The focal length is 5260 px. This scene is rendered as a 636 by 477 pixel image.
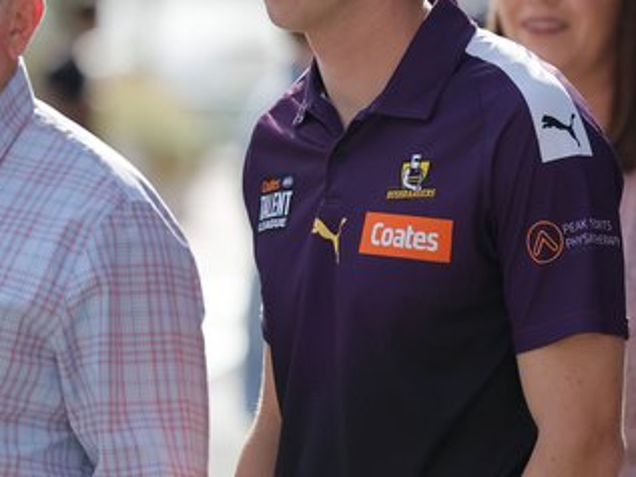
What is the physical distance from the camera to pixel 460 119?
6.29 metres

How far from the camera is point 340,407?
6.32 metres

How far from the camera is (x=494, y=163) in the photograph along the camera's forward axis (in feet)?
20.3

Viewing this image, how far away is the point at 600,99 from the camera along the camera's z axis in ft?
28.2

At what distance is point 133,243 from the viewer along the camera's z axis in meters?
7.30

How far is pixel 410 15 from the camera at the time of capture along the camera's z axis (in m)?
6.61

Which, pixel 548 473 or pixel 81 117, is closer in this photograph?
pixel 548 473

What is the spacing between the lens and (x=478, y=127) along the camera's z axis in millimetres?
6251

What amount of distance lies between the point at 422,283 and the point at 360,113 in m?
0.37

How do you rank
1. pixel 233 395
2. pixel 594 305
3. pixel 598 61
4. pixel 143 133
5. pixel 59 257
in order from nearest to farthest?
pixel 594 305
pixel 59 257
pixel 598 61
pixel 233 395
pixel 143 133

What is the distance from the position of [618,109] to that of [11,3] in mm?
1374

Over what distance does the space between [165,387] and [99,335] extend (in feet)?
0.52

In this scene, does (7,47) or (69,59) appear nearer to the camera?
(7,47)

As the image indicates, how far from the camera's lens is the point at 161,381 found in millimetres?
7289

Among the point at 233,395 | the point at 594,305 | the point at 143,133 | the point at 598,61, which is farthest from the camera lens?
the point at 143,133

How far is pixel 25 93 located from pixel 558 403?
1671mm

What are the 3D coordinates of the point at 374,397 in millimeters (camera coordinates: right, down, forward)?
(67, 190, 6260)

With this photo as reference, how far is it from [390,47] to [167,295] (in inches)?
34.5

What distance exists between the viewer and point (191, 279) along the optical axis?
7433mm

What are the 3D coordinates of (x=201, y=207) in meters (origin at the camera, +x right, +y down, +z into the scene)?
(-1.48, -0.40, 66.97)

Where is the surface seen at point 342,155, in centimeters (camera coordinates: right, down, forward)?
(3, -10, 650)

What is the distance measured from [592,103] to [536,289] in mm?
2524

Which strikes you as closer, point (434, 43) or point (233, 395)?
point (434, 43)
